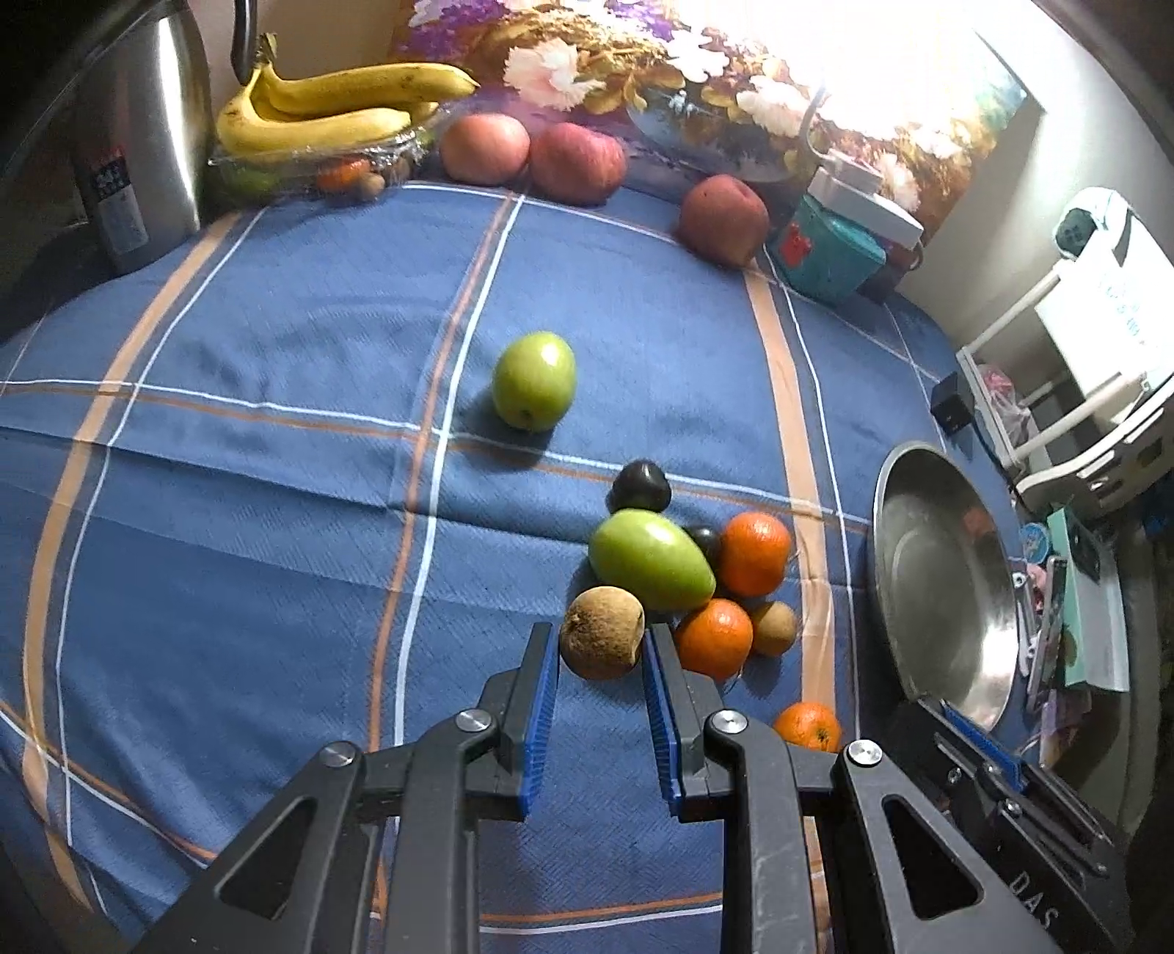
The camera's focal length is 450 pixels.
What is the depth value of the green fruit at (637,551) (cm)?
17.2 centimetres.
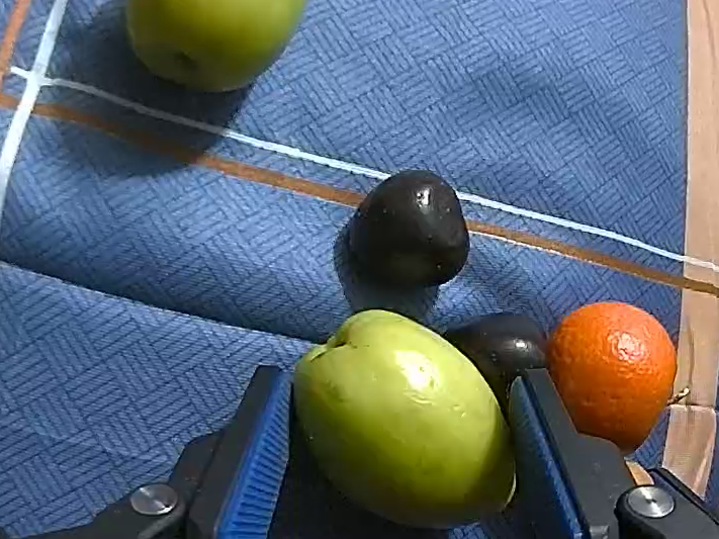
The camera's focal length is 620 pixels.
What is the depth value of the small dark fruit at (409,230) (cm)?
13.5 centimetres.
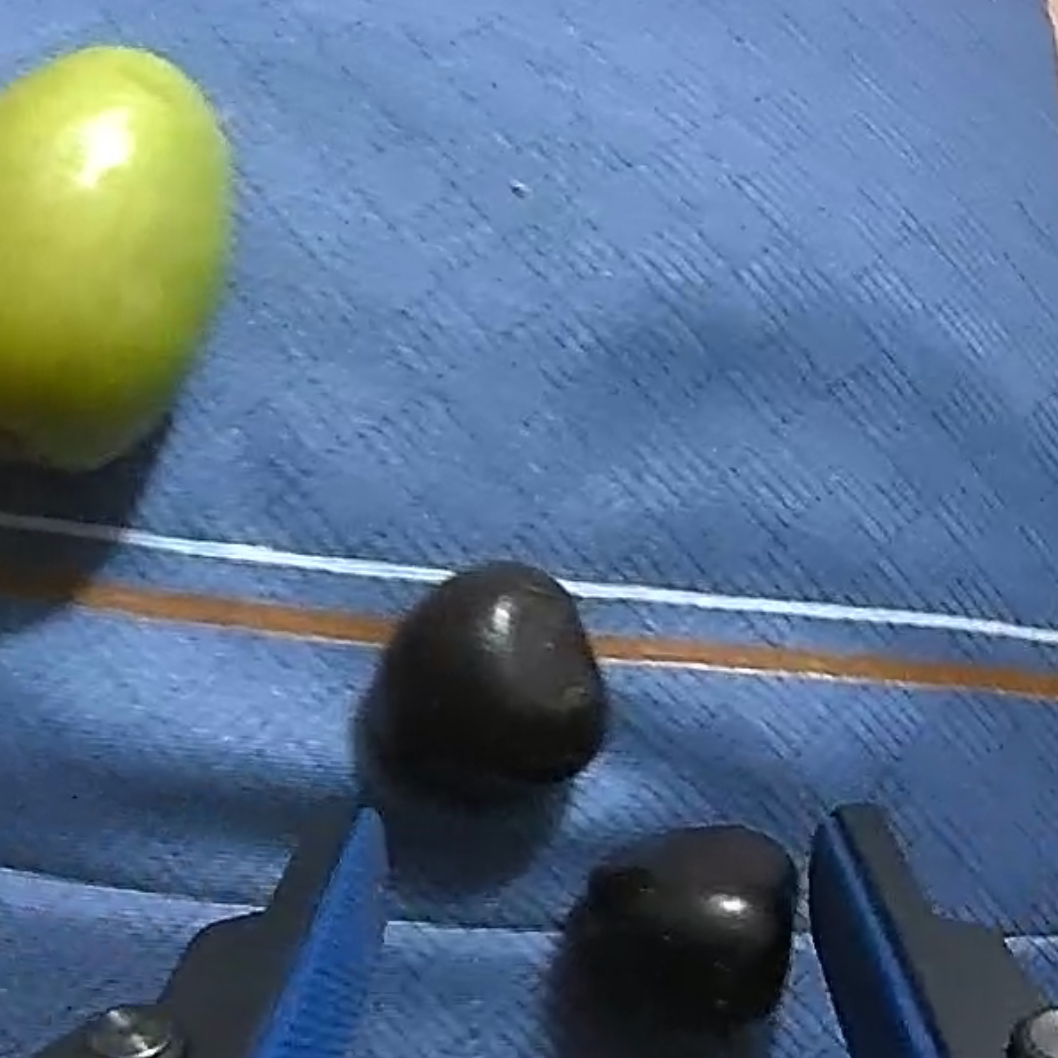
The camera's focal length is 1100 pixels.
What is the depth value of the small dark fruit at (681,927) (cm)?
11.6 centimetres.
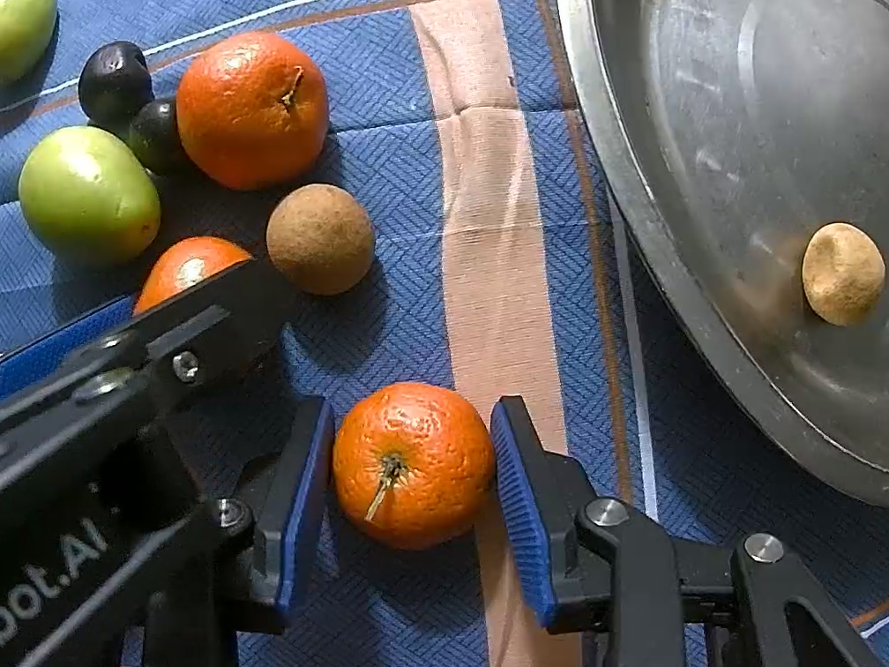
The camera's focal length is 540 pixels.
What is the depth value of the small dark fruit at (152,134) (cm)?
13.1 centimetres.
